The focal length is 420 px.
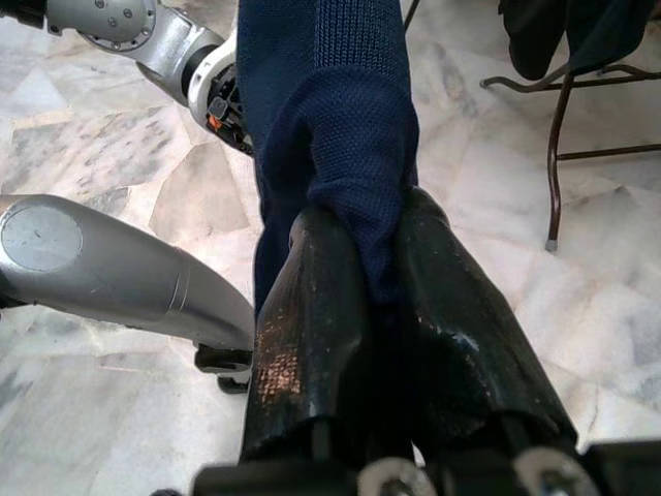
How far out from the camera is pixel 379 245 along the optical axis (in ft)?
0.230

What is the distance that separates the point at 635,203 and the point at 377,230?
48.79 inches

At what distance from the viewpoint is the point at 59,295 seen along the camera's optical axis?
32.4cm

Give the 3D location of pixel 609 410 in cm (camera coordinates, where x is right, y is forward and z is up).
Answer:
(52.9, 78.4, -31.8)

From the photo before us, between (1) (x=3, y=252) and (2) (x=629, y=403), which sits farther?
(2) (x=629, y=403)

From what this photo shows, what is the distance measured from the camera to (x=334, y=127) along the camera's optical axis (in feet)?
0.258

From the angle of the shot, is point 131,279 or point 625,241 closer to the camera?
point 131,279

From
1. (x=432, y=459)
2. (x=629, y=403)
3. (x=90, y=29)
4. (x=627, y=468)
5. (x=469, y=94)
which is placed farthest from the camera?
(x=469, y=94)

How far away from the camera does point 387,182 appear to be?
0.073 meters

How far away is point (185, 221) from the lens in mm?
1042

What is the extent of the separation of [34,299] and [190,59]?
0.220m

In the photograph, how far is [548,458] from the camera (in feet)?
0.216

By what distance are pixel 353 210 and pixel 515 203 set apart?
115.6 cm

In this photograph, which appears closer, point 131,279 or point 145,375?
point 131,279

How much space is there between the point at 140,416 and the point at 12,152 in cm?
91.7

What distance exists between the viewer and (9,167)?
119.0 centimetres

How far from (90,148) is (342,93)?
1.352 m

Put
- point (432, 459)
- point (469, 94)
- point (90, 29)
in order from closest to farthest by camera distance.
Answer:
point (432, 459)
point (90, 29)
point (469, 94)

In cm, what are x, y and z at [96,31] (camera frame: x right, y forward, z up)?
(-16.4, 29.0, 14.8)

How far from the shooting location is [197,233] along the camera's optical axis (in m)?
1.022

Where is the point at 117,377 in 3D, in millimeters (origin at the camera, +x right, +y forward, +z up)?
(-456, 885, -288)

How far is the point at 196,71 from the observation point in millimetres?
300

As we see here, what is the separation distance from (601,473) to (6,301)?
1.286ft
